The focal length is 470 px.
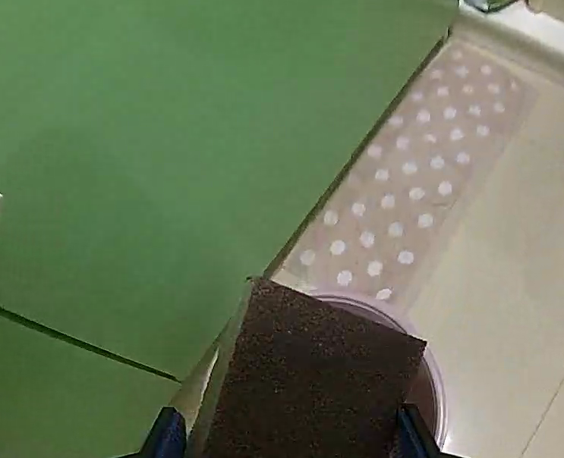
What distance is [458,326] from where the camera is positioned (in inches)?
25.22

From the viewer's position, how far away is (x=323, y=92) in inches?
21.96

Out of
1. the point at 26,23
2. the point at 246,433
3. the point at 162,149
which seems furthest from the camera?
the point at 162,149

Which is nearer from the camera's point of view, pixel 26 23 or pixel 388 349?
pixel 388 349

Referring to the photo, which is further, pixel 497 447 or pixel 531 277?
pixel 531 277

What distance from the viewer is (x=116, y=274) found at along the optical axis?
39.8 cm

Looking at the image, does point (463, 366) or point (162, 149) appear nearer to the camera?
point (162, 149)

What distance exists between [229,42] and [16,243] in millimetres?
233

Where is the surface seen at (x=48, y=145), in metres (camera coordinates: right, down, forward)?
(-0.150, -0.059, 0.274)

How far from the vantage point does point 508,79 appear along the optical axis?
82.0cm

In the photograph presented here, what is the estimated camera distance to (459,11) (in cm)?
81.9

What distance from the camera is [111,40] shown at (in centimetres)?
27.6

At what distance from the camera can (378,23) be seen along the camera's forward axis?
1.906 ft

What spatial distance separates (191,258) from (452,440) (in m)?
0.430

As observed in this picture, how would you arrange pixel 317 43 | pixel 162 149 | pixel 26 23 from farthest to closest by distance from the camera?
pixel 317 43 → pixel 162 149 → pixel 26 23

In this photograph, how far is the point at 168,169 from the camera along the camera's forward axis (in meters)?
0.394

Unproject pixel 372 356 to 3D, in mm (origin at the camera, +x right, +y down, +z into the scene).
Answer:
(22, 30, 108)

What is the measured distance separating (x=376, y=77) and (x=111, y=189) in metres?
0.465

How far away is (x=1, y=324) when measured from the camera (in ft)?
0.980

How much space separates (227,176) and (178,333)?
0.205 meters

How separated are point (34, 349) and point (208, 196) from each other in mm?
222

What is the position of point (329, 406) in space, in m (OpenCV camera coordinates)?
(0.011, 0.041, 0.103)

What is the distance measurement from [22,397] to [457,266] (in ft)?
1.995
